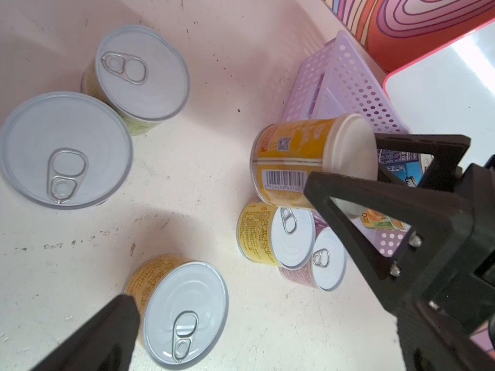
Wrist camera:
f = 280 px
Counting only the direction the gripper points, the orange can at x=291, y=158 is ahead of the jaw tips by 4.4in.
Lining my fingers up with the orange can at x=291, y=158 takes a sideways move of 0.7in to the right.
